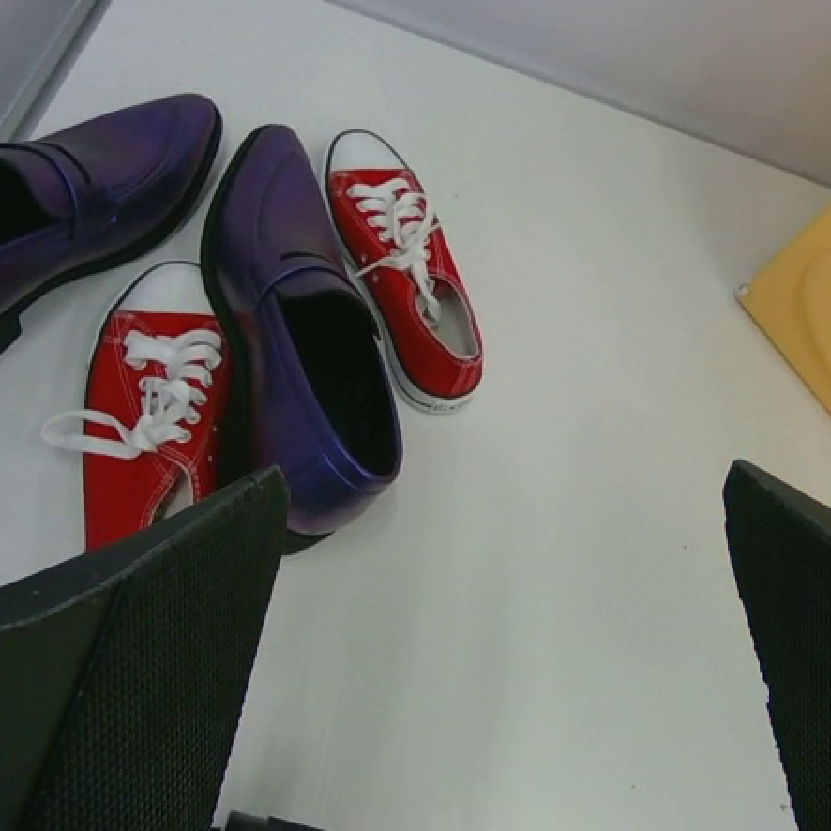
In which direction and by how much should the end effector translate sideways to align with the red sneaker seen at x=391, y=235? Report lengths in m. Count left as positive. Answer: +0.085
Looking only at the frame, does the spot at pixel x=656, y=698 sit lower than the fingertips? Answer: yes
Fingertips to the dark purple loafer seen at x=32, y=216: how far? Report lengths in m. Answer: 0.410
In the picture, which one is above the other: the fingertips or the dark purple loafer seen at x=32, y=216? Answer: the dark purple loafer seen at x=32, y=216
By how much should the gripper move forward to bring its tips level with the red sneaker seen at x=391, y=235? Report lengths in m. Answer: 0.354
